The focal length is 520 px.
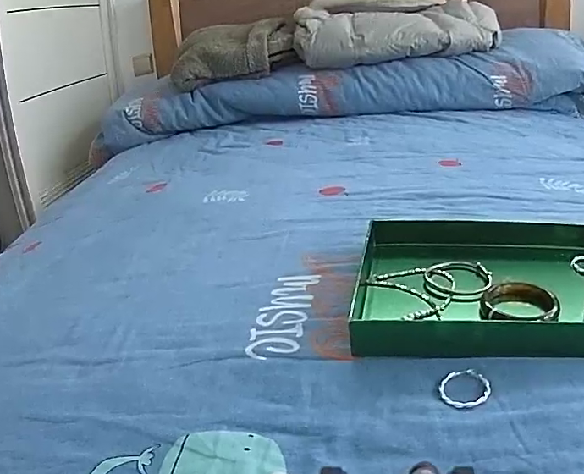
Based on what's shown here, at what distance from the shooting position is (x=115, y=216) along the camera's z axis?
909mm

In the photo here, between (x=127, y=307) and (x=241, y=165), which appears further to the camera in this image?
(x=241, y=165)

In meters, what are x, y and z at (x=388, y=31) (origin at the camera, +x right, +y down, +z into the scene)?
(0.245, -0.590, 1.381)

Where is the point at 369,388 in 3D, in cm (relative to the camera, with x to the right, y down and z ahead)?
(5.8, 11.6, 38.3)

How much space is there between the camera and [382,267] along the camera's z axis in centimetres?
55.6

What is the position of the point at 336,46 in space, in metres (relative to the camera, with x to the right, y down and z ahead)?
(0.102, -0.538, 1.391)

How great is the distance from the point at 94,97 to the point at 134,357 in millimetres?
1690

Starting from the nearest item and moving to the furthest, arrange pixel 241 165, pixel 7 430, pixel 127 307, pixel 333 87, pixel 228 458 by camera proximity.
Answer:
pixel 228 458
pixel 7 430
pixel 127 307
pixel 241 165
pixel 333 87

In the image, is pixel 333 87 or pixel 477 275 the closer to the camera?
pixel 477 275

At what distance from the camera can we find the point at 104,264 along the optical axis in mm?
714

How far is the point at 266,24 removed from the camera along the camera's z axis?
1.53 meters

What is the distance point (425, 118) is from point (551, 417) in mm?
1110

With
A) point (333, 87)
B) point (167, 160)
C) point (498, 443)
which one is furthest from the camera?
point (333, 87)

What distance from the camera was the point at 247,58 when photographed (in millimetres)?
1445

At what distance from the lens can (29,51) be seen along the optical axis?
1.47 metres

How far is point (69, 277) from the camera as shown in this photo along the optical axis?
698mm

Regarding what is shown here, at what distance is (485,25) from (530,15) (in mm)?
424

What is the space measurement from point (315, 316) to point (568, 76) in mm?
1276

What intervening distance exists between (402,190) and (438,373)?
44.9cm

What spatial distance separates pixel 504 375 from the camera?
0.37 meters

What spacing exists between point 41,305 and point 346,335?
0.43 meters

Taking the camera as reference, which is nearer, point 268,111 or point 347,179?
point 347,179

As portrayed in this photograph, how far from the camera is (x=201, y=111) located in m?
1.48
